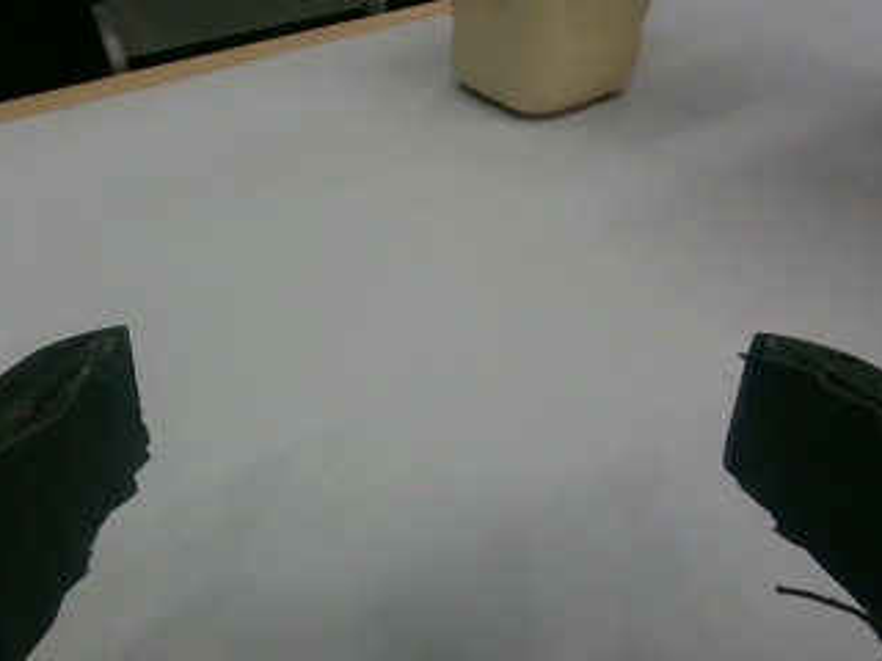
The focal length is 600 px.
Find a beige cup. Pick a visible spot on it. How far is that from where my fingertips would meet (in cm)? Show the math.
Where the fingertips would meet: pixel (428, 370), depth: about 11.4 cm
Beige cup: pixel (541, 50), depth: about 28.7 cm
Ahead = object depth - fingertip depth = 28.7 - 11.4 = 17.3 cm
Right of the fingertips: about 6.9 cm
Down from the fingertips: about -14.3 cm
Total distance = sqrt(ahead^2 + right^2 + down^2) = sqrt(17.3^2 + 6.9^2 + (-14.3)^2) = 23.5 cm
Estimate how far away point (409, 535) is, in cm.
15.0
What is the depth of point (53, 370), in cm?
7.6
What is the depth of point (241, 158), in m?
0.301
